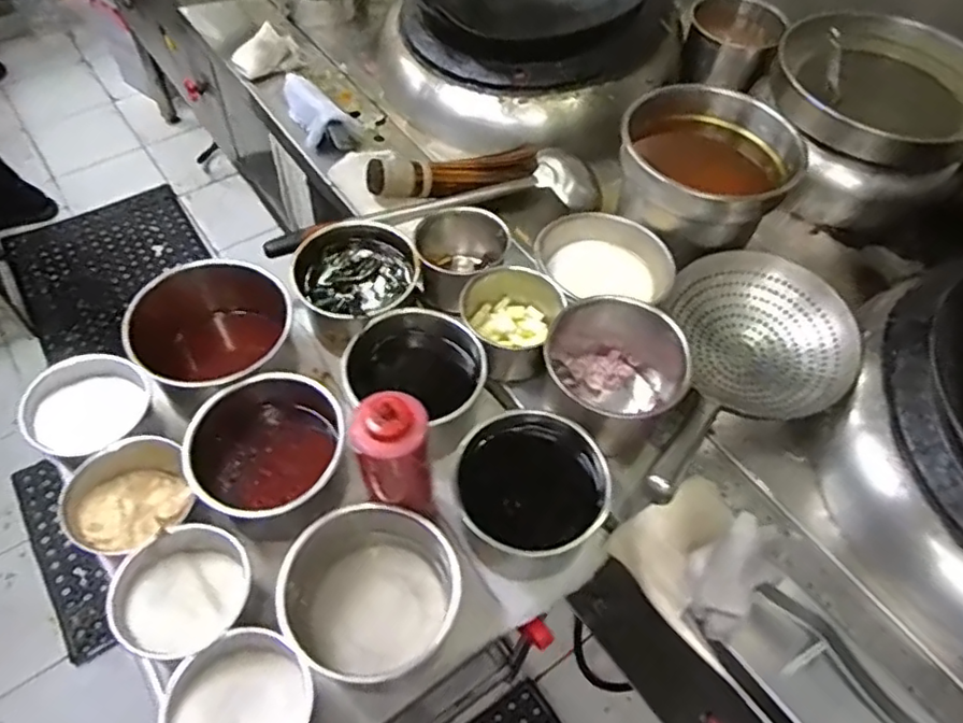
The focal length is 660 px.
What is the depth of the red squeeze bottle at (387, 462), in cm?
63.5
